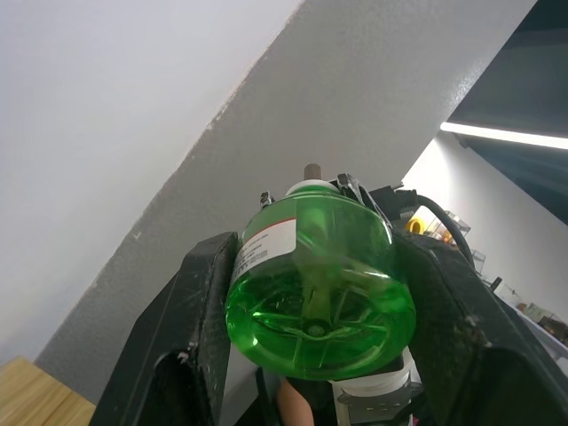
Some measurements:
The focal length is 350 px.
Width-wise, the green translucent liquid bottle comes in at 0.039 m.
